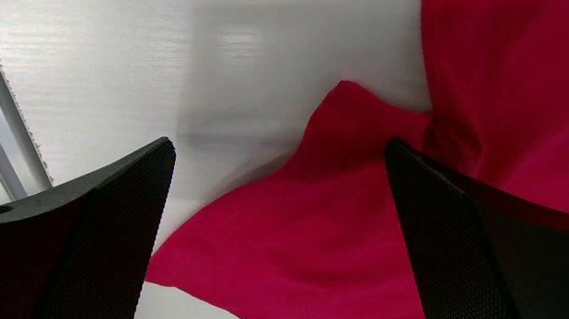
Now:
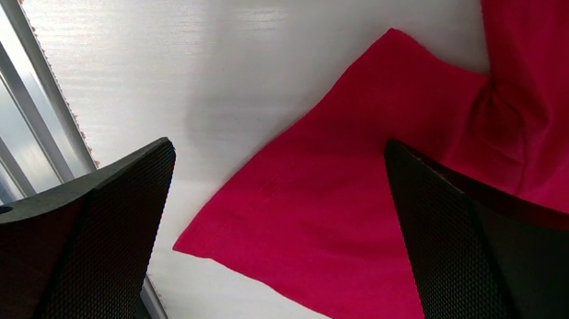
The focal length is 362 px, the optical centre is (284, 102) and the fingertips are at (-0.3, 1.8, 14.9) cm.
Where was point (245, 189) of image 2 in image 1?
[215, 217]
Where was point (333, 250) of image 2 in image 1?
[297, 277]
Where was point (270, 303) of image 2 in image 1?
out of view
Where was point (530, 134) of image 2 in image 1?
[468, 164]
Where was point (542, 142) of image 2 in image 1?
[479, 170]
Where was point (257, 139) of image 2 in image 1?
[230, 169]
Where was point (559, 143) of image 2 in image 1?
[493, 171]
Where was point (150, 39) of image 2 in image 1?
[125, 59]
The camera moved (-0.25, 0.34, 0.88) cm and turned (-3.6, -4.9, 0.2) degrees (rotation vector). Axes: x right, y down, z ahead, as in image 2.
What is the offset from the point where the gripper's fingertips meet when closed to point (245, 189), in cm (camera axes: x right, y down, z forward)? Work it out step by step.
Match in image 1: (215, 217)
Lens distortion: small
Without the rotation = (215, 217) rotated by (3.6, 4.9, -0.2) degrees = (248, 191)
Disparity in x = 248 - 245 = 3 px, too small to triangulate
Depth by eye ~ 17.6 cm
Right of the camera = (x - centre x) * depth / focal length = (245 - 284) * 17.6 / 362 = -1.9 cm
Down from the camera = (y - centre y) * depth / focal length = (189 - 102) * 17.6 / 362 = 4.2 cm
Offset = (right, down, depth) - fingertips = (-1.9, 4.2, 17.6) - (-0.3, 1.8, 14.9) = (-1.6, 2.4, 2.7) cm
Is that point where the fingertips would close? no
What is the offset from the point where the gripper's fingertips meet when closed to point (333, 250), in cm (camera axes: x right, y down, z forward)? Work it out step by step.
Match in image 1: (297, 277)
Lens distortion: small
Without the rotation = (297, 277) rotated by (3.6, 4.9, -0.2) degrees = (328, 251)
Disparity in x = 328 - 333 = -5 px, too small to triangulate
Depth by eye ~ 19.3 cm
Right of the camera = (x - centre x) * depth / focal length = (333 - 284) * 19.3 / 362 = 2.6 cm
Down from the camera = (y - centre y) * depth / focal length = (250 - 102) * 19.3 / 362 = 7.9 cm
Offset = (right, down, depth) - fingertips = (2.6, 7.9, 19.3) - (-0.3, 1.8, 14.9) = (2.9, 6.1, 4.4) cm
Is that point where the fingertips would close? no
